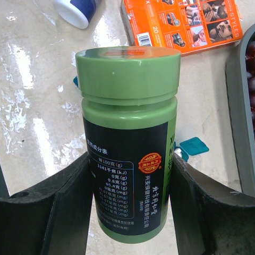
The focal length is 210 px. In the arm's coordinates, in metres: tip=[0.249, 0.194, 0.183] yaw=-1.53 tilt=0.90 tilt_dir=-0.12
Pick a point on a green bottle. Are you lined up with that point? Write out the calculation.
Green bottle: at (128, 144)
Where the gripper would land if it went straight down: (132, 155)
Error right in the image ≈ -0.013 m
Error up in the image ≈ 0.011 m
Image right, in the arm's axes = (cos(yaw), sin(yaw)) = (cos(-1.53), sin(-1.53)) = (0.041, -0.999)
Image up, in the arm's axes = (-sin(yaw), cos(yaw)) = (0.999, 0.041)
Move = error right * image right + error up * image up = -0.013 * (0.041, -0.999) + 0.011 * (0.999, 0.041) = (0.010, 0.013) m
Goal = tip + move = (0.249, 0.194) + (0.010, 0.013) = (0.259, 0.207) m
Length of the move = sqrt(0.010^2 + 0.013^2) = 0.016 m
Lined up (within 0.02 m)? 0.016 < 0.02, so yes
